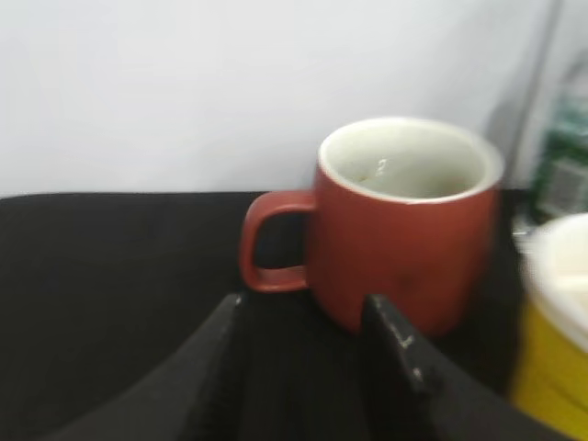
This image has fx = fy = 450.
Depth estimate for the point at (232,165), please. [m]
0.363 m
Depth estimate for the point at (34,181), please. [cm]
37.5 cm
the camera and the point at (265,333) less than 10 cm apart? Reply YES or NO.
NO
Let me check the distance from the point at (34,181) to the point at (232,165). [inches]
6.5 in
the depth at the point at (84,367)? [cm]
24.0 cm
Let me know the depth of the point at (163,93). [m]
0.333 m
